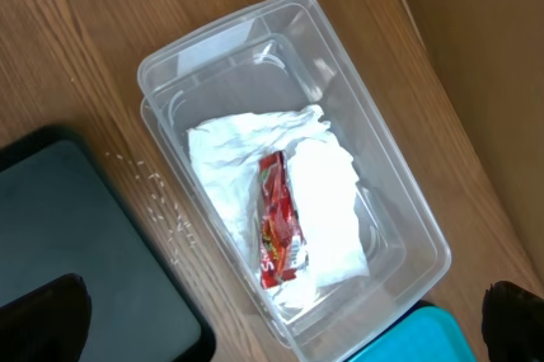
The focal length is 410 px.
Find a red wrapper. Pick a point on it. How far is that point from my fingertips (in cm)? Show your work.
Where the fingertips would meet: at (285, 298), depth ≈ 9.5 cm
Red wrapper: at (282, 245), depth ≈ 41.2 cm
Forward = object depth - fingertip depth = 41.2 - 9.5 = 31.7 cm
Right of the fingertips ≈ -0.6 cm
Down from the fingertips ≈ 5.9 cm
Straight-line distance = sqrt(forward^2 + right^2 + down^2) = sqrt(31.7^2 + (-0.6)^2 + 5.9^2) = 32.2 cm
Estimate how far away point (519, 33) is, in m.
0.45
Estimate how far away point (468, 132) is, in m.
0.58
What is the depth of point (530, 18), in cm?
43.0
